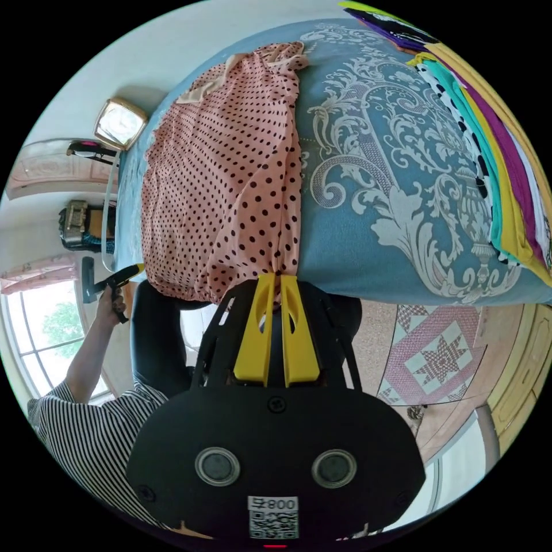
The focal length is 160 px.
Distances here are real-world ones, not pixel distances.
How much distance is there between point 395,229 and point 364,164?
0.285ft

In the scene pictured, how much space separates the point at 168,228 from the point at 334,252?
39.2 centimetres

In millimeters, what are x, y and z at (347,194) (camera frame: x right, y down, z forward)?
(80, -99, 163)

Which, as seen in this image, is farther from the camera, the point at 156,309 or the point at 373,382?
the point at 373,382

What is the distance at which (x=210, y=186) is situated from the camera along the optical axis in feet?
0.841

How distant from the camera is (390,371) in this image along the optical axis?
0.647 metres

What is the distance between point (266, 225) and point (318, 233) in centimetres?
6.4

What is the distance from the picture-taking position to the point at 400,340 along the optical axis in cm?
61.6

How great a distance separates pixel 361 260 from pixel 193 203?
327mm

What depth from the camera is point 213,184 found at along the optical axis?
25.1 centimetres

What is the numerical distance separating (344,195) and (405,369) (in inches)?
36.60

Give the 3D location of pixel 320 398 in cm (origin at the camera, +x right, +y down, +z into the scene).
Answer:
(1.5, 4.1, 4.6)

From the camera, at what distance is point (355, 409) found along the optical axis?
0.042 metres

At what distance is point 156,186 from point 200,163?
0.269 meters

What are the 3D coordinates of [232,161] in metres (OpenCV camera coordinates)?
(-0.075, -0.196, 0.218)

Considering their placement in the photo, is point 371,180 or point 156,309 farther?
point 156,309

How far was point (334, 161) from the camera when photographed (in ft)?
0.538

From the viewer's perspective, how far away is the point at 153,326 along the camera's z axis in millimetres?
411

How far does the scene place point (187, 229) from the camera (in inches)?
11.79

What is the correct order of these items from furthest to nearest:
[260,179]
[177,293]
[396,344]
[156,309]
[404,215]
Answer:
[396,344], [156,309], [177,293], [260,179], [404,215]

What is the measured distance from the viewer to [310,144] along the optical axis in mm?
175

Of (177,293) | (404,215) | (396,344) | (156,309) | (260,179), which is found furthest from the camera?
(396,344)

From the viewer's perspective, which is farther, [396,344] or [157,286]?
[396,344]
